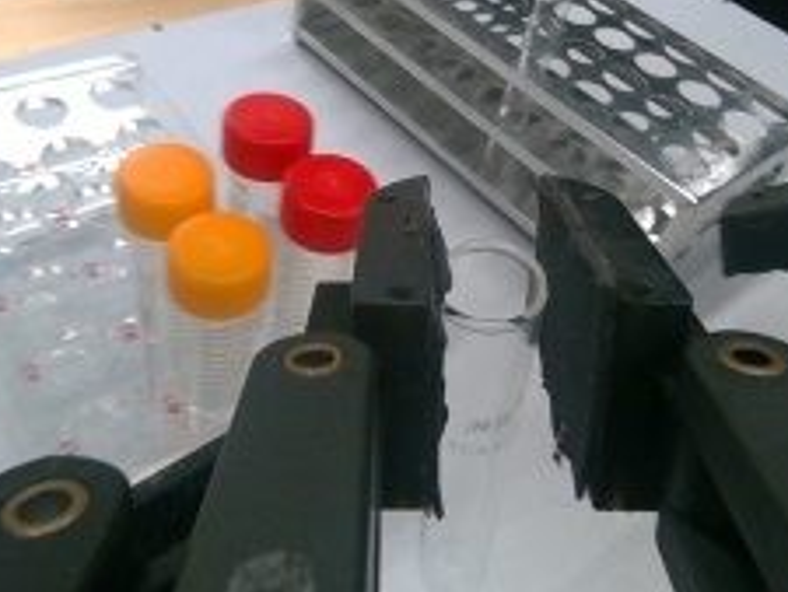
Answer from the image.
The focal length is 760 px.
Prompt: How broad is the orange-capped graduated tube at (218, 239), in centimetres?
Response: 1.7

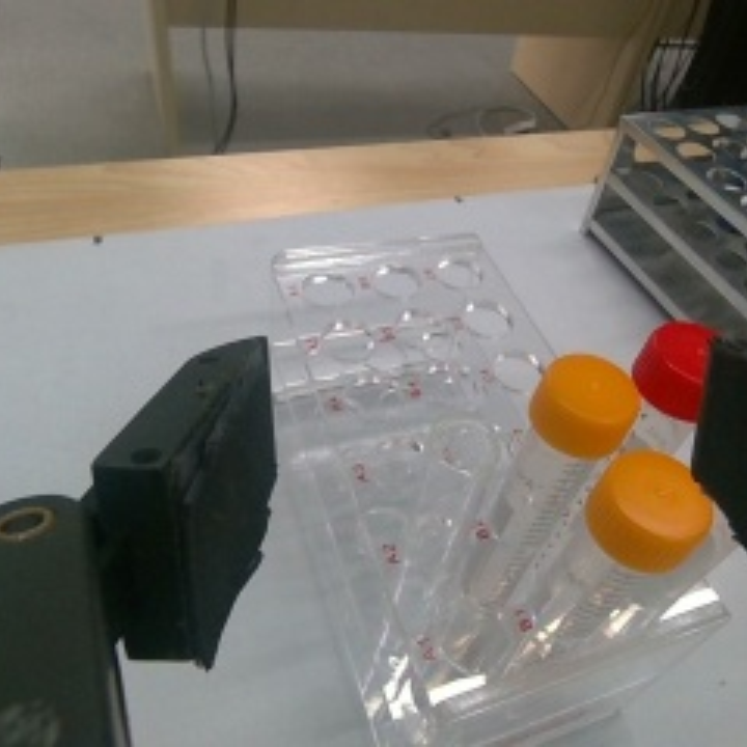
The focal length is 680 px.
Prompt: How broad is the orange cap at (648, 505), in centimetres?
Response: 1.9

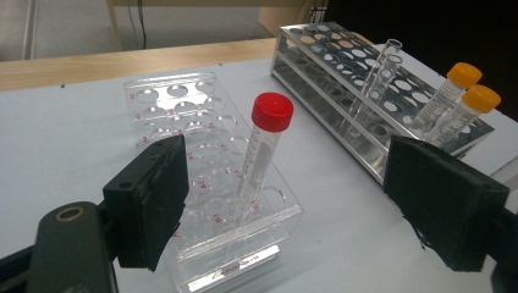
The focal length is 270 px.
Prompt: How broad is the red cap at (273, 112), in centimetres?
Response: 2.1

